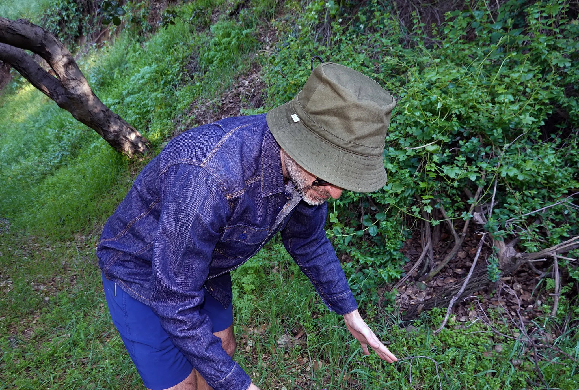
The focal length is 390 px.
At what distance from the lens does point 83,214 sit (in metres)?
5.80

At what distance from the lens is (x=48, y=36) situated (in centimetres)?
540

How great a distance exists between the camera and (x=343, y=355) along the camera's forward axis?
9.84ft

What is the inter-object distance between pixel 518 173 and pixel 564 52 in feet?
3.47

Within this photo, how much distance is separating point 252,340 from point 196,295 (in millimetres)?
1984

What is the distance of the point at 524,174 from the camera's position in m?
2.79

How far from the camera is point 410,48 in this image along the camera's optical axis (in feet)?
14.0

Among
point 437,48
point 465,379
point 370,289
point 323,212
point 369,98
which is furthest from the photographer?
point 437,48

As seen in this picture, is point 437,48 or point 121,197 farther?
point 121,197

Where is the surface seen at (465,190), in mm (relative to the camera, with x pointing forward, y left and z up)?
(3184, -1455, 36)

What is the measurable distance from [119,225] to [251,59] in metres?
5.27

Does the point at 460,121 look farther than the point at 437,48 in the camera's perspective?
No

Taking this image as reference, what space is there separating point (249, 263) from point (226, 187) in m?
2.35

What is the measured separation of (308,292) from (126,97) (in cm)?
645

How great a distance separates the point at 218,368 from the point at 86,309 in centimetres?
312

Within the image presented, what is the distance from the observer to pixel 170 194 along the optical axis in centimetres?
152

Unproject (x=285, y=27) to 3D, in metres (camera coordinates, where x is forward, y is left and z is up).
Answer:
(6.06, 0.06, 2.63)

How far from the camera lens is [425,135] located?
3008 millimetres

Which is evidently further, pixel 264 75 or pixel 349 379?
pixel 264 75

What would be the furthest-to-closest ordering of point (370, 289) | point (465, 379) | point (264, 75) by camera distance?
point (264, 75)
point (370, 289)
point (465, 379)

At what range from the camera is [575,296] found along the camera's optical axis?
2826mm

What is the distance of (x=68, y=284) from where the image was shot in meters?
4.55

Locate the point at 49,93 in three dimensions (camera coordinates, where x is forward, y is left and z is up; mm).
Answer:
(5641, 3509, 1483)
